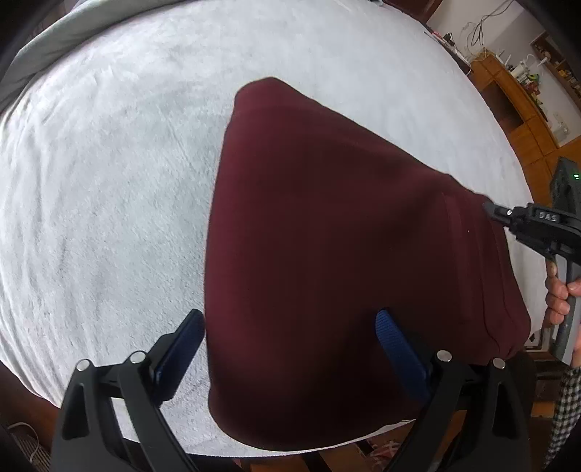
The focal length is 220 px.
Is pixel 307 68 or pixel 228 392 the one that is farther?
pixel 307 68

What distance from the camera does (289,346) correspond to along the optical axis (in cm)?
12.0

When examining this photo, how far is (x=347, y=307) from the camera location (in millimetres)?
138

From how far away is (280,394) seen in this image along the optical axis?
113 mm

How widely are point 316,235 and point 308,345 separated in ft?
0.230

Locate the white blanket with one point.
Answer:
(109,182)

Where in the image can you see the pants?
(327, 254)

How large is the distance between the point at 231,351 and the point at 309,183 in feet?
0.401

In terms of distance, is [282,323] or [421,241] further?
[421,241]

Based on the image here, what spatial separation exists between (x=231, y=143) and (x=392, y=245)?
148 mm

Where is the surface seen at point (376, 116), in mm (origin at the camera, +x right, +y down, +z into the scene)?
(127, -187, 262)

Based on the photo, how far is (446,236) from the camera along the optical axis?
0.187 meters

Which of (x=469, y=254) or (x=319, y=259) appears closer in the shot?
(x=319, y=259)

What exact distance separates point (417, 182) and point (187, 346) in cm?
22.9

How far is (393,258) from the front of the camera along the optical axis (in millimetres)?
159

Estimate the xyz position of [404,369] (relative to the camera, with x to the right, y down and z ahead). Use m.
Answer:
(0.054, 0.057, 0.082)

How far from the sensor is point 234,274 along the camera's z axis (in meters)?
0.127

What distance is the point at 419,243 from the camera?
0.172 meters

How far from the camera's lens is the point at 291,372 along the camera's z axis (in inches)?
4.59
